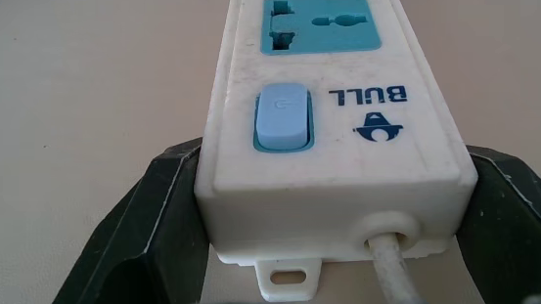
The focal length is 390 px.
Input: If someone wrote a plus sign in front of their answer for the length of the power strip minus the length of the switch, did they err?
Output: no
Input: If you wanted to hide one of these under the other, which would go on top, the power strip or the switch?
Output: the power strip
